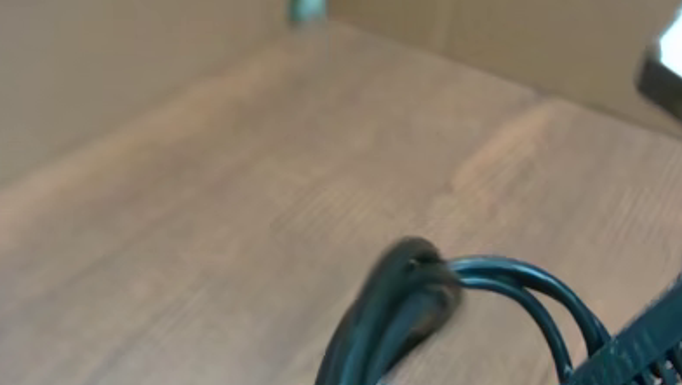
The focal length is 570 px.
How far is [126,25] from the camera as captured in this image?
2.119 ft

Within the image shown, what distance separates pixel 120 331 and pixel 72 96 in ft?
0.970

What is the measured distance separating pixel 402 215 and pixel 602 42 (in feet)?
1.148

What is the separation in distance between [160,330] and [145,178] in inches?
8.05

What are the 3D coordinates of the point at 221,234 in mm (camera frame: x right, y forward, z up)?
(-117, 551, -41)

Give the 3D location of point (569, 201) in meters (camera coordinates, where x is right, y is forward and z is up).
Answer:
(0.247, 0.615, -0.010)

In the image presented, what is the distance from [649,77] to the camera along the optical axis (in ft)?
0.571

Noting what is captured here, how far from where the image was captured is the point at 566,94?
0.765 metres

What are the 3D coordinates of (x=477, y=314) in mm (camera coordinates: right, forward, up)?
(120, 494, -107)

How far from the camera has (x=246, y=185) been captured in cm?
60.8

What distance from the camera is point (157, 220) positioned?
1.844 ft

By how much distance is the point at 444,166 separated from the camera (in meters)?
0.650

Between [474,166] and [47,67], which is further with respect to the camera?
[474,166]

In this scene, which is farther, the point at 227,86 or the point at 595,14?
the point at 227,86

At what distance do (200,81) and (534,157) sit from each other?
0.440 metres

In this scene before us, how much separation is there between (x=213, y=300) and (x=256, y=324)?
48 mm

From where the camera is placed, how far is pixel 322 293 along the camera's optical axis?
0.502 m

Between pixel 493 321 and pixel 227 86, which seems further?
pixel 227 86

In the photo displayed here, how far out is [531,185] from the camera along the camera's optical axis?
633mm

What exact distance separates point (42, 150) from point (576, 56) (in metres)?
0.650

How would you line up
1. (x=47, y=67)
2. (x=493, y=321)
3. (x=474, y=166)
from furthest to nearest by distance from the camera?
(x=474, y=166) > (x=47, y=67) > (x=493, y=321)

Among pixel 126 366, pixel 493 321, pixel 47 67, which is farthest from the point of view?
pixel 47 67

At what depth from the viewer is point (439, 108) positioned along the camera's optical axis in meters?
0.739
